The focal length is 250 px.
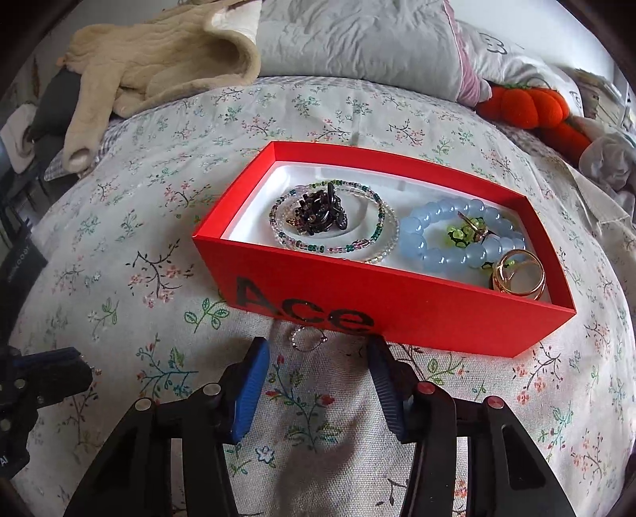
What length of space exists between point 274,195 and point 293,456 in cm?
13.7

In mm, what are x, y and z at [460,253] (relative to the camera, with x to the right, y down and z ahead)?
(66, -13, 100)

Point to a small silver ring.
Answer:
[309, 340]

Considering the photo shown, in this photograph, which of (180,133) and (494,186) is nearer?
(494,186)

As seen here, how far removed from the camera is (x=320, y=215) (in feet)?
0.381

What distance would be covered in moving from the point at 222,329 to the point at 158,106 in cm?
62.1

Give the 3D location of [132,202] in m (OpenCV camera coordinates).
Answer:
(-0.200, -0.083, 0.196)

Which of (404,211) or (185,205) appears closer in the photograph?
(404,211)

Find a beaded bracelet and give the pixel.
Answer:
(381, 222)

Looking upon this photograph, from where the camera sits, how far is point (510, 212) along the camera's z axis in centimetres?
12.3

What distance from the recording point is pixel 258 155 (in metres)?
0.127

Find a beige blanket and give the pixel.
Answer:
(159, 63)

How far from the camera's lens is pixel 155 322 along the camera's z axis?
0.413 ft

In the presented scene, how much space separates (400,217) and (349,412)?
101mm

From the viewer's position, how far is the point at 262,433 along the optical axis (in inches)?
3.85

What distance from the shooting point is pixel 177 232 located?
16.5 cm

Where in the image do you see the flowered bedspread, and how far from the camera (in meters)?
(138,247), 0.155 meters

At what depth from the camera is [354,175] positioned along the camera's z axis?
0.140 meters

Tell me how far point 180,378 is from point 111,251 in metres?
0.137

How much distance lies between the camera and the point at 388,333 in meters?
0.114

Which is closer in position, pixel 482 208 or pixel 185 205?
pixel 482 208

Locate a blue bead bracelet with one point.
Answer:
(469, 255)

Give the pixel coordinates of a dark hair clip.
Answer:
[320,212]
